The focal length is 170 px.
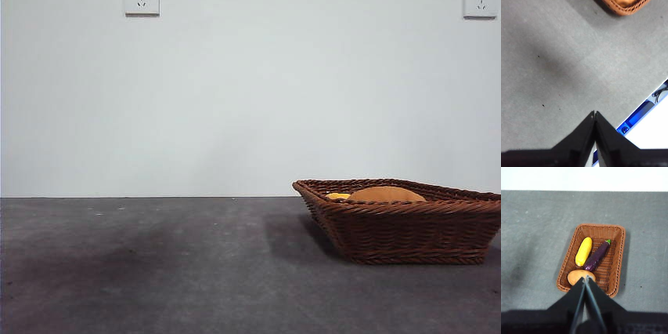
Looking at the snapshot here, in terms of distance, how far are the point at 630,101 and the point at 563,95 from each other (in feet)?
0.527

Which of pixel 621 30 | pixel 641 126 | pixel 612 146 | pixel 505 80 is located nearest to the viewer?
pixel 612 146

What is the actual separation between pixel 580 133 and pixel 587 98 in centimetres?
30.1

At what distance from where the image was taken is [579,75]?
1.335 feet

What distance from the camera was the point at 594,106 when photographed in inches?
15.37

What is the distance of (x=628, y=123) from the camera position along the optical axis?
1.289 feet

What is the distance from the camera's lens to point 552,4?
44.9 centimetres

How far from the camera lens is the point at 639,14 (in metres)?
0.447

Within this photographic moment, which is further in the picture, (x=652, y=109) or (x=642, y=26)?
(x=642, y=26)

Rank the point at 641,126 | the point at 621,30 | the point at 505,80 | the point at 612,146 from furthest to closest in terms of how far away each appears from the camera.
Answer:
the point at 621,30, the point at 505,80, the point at 641,126, the point at 612,146

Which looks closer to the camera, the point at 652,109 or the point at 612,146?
the point at 612,146

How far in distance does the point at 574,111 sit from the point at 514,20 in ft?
0.917

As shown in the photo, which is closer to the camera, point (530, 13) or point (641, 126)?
point (641, 126)

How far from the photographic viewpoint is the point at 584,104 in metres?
0.391

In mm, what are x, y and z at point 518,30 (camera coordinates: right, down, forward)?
(-164, -134, 431)

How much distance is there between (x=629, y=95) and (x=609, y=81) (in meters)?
0.058

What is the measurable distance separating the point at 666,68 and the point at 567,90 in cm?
25.6

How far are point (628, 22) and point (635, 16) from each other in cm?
2.7

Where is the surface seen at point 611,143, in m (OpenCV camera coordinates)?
(0.013, 0.030, 0.082)

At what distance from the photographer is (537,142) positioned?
37.1cm

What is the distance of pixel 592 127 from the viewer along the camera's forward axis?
107 mm

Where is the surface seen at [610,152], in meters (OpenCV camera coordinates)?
(0.011, 0.030, 0.072)

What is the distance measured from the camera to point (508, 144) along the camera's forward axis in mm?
369
